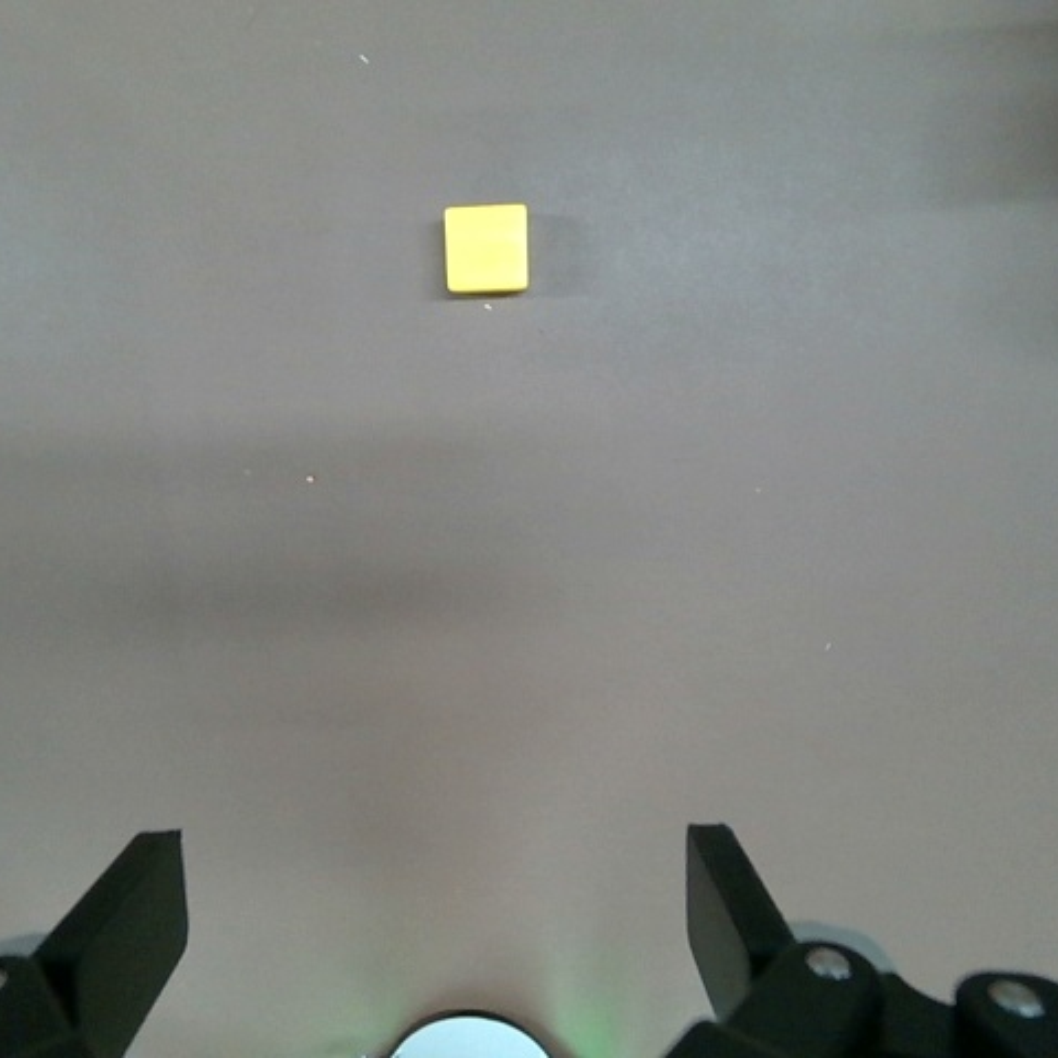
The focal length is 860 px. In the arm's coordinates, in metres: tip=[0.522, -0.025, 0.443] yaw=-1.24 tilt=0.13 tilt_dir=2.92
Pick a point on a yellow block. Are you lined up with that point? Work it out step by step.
Yellow block: pixel (483, 236)
Where the gripper would land: (513, 475)
Error right in the image ≈ -0.015 m
Error up in the image ≈ 0.155 m
Image right, in the arm's axes = (cos(yaw), sin(yaw)) = (cos(-1.24), sin(-1.24)) = (0.325, -0.946)
Image up, in the arm's axes = (-sin(yaw), cos(yaw)) = (0.946, 0.325)
Move = error right × image right + error up × image up = -0.015 × (0.325, -0.946) + 0.155 × (0.946, 0.325) = (0.142, 0.065) m
Target = tip + move = (0.522, -0.025) + (0.142, 0.065) = (0.664, 0.040) m
Length of the move = √(0.142² + 0.065²) = 0.156 m
Lined up (within 0.02 m)? 0.156 ≥ 0.02, so no
